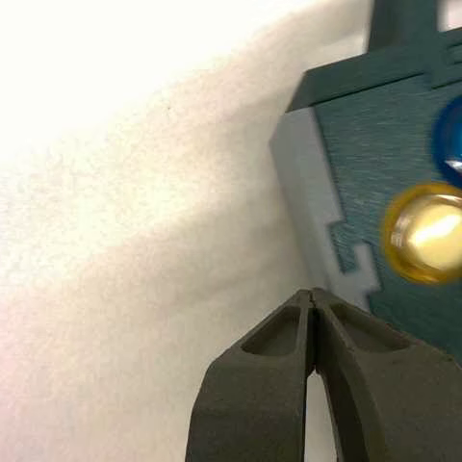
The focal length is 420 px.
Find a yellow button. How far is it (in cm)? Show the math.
Position in the image: (433, 232)
Edge pixels: (426, 184), (437, 283)
Apparent size = sqrt((437 - 426)^2 + (283 - 184)^2) = 100 px
True size ≈ 3.4 cm
Distance from the camera = focal length * true size / apparent size = 420 * 3.4 / 100 = 14.3 cm
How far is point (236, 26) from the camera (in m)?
0.201
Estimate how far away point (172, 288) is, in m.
0.212
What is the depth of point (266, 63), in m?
0.204
